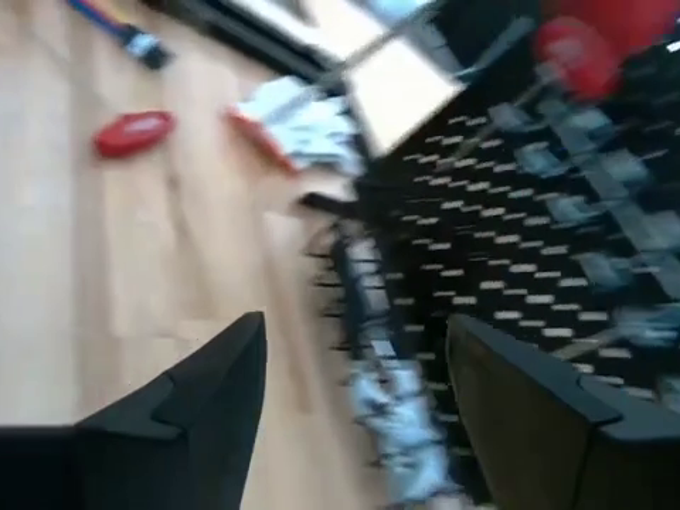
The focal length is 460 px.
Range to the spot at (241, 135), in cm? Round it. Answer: approximately 43 centimetres
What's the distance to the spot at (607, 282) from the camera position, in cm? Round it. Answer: approximately 30 centimetres
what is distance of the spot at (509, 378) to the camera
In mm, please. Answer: approximately 79 millimetres
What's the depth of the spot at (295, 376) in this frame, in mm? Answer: approximately 314 millimetres
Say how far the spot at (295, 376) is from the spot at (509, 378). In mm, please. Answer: approximately 251 millimetres
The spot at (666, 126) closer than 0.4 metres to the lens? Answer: yep
